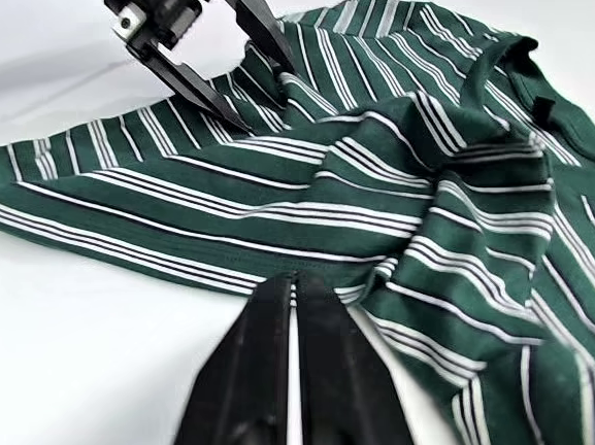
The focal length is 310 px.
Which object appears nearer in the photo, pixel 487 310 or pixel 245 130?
pixel 487 310

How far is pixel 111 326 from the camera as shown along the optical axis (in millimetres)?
157

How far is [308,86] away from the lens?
25.1cm

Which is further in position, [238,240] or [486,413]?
[238,240]

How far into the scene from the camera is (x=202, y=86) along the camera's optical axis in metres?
0.215

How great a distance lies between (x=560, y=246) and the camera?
0.169 m

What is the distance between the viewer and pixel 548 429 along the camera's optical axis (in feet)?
0.339

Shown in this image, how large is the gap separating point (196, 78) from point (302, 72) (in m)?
0.088

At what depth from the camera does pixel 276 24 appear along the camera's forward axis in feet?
0.714

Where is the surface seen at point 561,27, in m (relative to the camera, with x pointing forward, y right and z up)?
(0.329, 0.277, 0.205)

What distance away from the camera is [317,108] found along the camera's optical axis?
235mm

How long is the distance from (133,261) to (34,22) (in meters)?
0.336

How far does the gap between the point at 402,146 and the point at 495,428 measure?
148mm

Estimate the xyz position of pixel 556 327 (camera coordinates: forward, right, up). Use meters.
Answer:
(0.146, 0.126, -0.051)

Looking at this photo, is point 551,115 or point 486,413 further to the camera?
point 551,115

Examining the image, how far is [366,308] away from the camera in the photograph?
15.3 centimetres

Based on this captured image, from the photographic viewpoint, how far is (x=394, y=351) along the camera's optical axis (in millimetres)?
147

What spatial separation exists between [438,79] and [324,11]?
0.464ft

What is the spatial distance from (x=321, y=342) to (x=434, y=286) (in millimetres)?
105

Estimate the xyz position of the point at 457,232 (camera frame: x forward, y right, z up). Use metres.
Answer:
(0.162, 0.084, -0.005)

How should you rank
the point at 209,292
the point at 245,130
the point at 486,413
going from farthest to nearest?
the point at 245,130
the point at 209,292
the point at 486,413

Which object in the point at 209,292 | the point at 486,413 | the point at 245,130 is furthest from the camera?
the point at 245,130

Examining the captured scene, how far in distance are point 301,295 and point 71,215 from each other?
6.67 inches
